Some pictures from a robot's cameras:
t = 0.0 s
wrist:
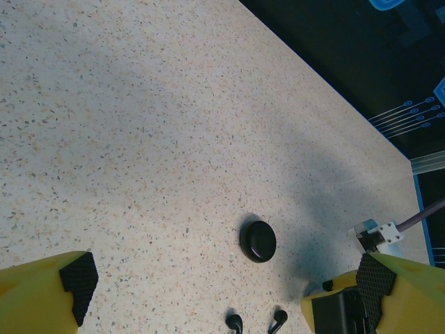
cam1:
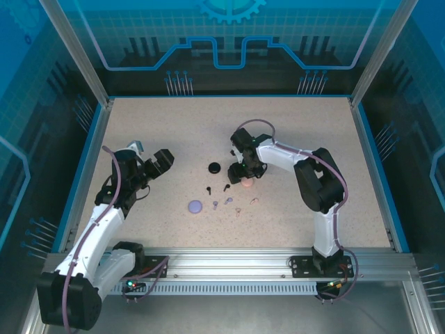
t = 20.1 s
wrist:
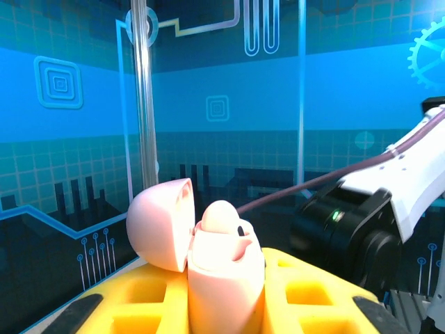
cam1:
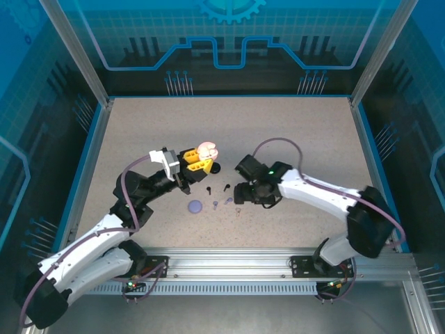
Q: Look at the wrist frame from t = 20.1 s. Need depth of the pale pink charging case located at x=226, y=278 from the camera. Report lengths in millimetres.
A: 62
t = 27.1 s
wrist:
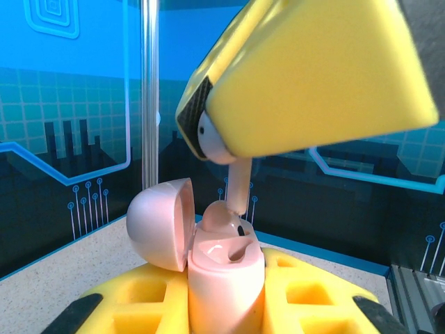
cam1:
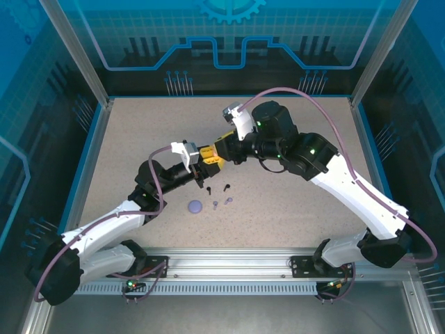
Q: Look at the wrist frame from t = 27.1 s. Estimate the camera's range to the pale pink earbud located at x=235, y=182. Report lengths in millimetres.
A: 83
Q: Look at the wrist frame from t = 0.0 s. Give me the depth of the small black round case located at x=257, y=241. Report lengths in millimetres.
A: 311
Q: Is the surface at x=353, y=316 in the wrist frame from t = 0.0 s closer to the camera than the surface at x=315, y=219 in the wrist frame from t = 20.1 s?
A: no
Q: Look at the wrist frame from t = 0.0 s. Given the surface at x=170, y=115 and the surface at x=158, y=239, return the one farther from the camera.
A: surface at x=170, y=115
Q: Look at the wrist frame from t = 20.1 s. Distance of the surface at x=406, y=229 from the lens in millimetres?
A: 226
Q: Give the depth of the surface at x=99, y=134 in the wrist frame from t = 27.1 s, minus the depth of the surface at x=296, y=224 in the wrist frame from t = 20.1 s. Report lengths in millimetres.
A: 466
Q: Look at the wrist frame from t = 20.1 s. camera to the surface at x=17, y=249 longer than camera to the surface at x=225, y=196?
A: no
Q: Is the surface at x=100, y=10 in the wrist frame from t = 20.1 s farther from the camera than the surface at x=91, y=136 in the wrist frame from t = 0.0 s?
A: yes
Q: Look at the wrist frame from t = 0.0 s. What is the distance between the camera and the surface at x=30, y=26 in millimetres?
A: 240
